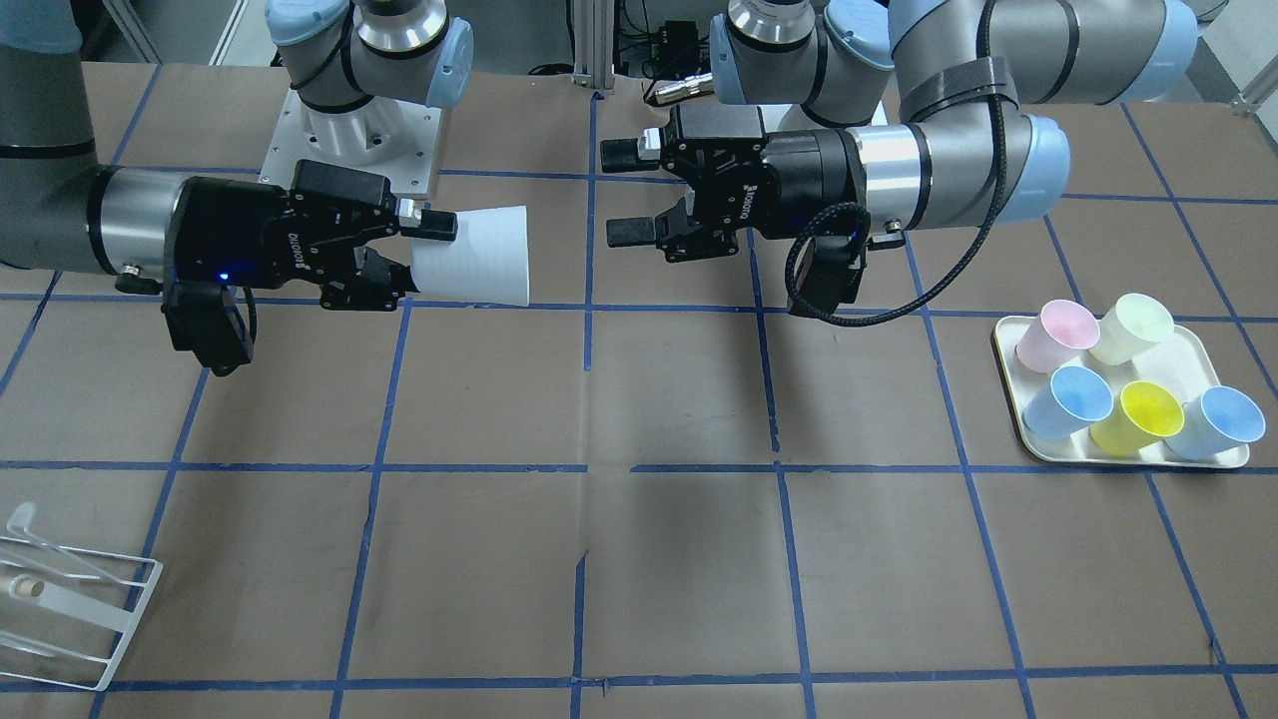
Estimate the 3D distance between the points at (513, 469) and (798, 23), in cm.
67.0
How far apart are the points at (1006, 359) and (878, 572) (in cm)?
36.7
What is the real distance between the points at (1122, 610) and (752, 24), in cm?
83.1
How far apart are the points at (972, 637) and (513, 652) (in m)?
0.51
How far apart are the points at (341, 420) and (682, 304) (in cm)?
47.3
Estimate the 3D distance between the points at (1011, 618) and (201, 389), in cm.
101.4
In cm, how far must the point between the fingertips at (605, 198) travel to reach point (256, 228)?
23.9
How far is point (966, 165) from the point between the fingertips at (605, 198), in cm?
24.8
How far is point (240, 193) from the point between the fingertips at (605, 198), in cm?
25.1
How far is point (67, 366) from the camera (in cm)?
88.8
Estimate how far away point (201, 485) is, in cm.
82.3
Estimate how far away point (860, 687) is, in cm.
74.3
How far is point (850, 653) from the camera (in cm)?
76.2
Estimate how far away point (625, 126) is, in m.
1.15
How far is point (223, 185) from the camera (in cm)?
48.0
